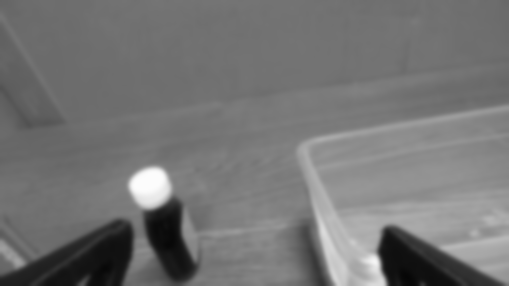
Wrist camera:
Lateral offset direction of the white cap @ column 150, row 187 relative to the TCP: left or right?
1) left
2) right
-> 1
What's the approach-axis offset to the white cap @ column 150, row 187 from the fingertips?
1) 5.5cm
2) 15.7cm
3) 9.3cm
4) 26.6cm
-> 3
